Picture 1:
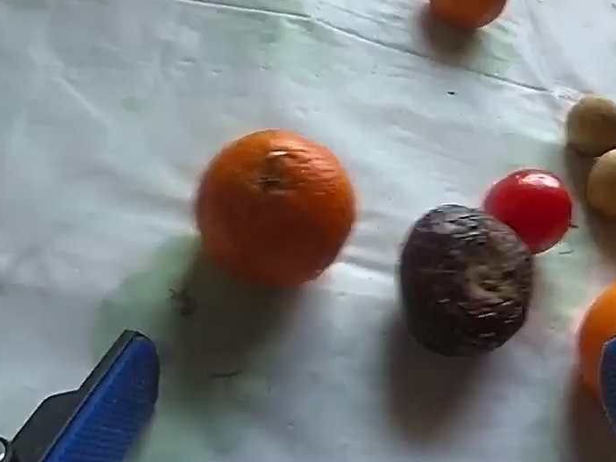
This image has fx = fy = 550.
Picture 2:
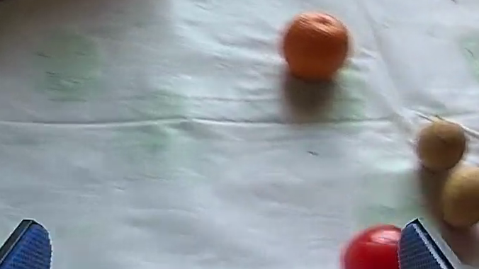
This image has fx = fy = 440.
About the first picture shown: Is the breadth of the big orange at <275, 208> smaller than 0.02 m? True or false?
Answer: False.
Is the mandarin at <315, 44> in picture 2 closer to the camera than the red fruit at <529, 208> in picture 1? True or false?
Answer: False.
